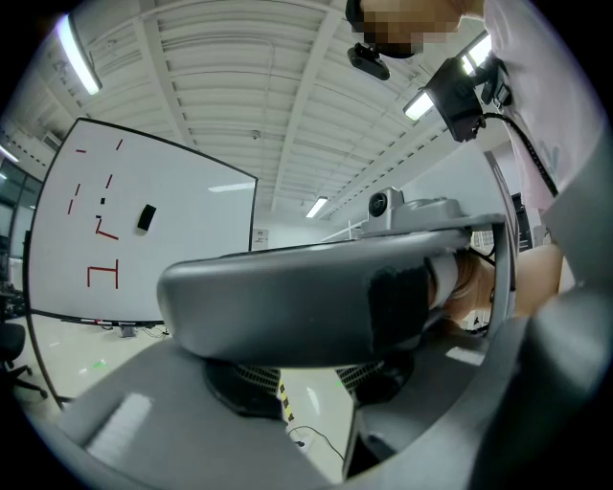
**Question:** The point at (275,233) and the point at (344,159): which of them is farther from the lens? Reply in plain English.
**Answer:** The point at (275,233), by depth.

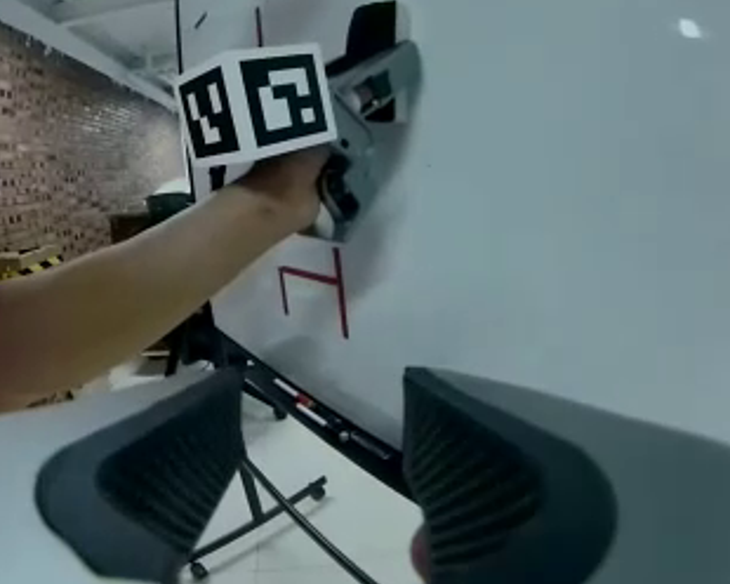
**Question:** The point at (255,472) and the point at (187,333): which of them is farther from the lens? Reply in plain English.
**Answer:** The point at (187,333), by depth.

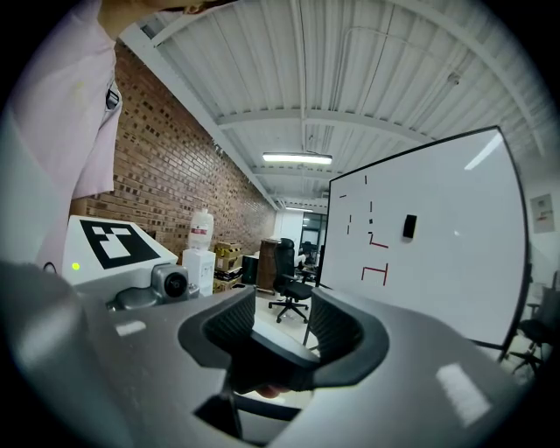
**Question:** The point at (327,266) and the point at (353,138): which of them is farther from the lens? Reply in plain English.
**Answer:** The point at (353,138), by depth.

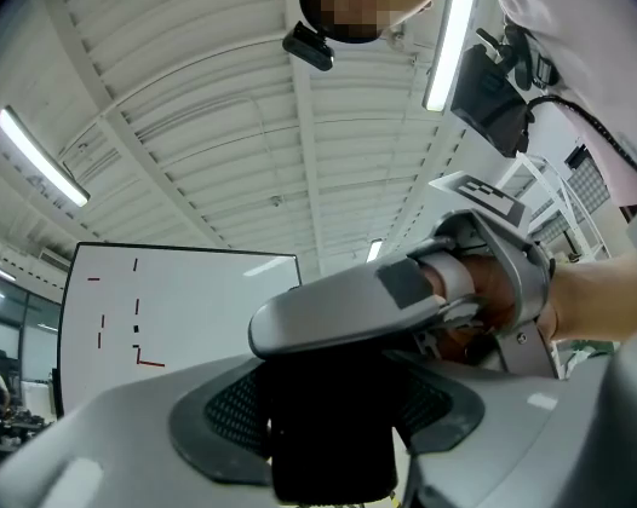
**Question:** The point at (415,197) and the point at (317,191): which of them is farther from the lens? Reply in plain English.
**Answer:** The point at (415,197), by depth.

